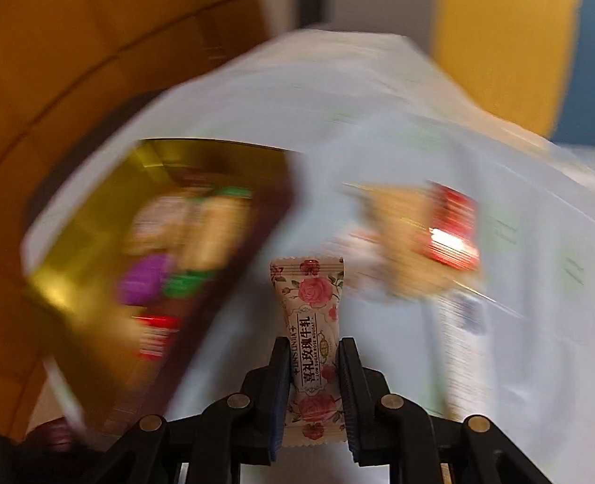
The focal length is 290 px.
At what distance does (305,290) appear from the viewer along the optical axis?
0.122m

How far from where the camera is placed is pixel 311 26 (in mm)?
793

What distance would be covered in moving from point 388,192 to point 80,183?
21.39 inches

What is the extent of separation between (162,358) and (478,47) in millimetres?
918

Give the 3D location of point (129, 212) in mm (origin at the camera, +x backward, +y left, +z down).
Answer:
(-337, 223, -44)

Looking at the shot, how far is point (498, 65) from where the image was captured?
1.751ft

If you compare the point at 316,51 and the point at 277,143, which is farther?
the point at 316,51

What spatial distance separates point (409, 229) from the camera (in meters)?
0.203

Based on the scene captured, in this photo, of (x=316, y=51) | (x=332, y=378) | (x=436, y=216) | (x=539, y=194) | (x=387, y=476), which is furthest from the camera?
(x=316, y=51)

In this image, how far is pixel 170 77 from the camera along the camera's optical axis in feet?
3.014

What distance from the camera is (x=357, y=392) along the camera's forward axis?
80 millimetres

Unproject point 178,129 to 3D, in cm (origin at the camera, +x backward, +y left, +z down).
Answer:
(-43.5, 20.0, -19.3)

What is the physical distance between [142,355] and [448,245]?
0.883ft

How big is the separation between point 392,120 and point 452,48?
58.2 centimetres

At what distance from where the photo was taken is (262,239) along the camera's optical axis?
0.235m

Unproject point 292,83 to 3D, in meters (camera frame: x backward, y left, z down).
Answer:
(-0.448, 0.011, -0.274)

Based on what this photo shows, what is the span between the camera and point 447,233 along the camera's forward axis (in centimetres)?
18.7

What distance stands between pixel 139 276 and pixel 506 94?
0.907 meters

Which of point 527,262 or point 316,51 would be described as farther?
point 316,51

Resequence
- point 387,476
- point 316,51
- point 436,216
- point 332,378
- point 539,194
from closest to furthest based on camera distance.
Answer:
point 332,378 → point 387,476 → point 436,216 → point 539,194 → point 316,51

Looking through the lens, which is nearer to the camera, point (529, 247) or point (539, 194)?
point (529, 247)

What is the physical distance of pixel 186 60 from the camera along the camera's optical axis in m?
0.933
